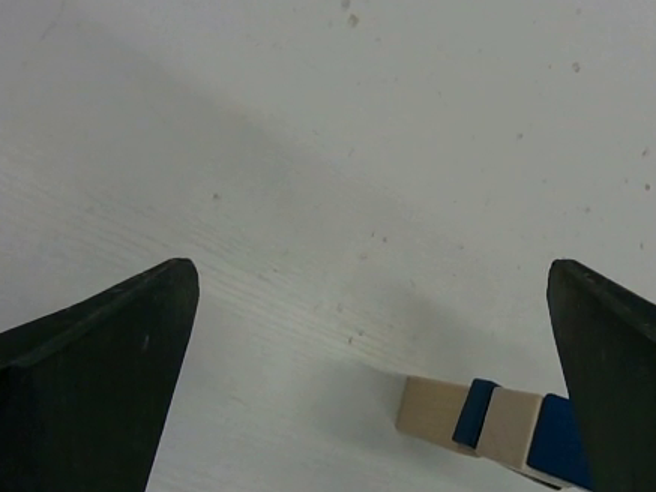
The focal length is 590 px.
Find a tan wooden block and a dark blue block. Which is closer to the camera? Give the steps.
Tan wooden block: at (430, 407), depth ≈ 30.6 cm
Dark blue block: at (470, 422), depth ≈ 27.5 cm
Comparison: 27.5 < 30.6
Closer: dark blue block
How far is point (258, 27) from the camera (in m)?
0.323
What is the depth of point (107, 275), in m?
0.266
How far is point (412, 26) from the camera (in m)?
0.372
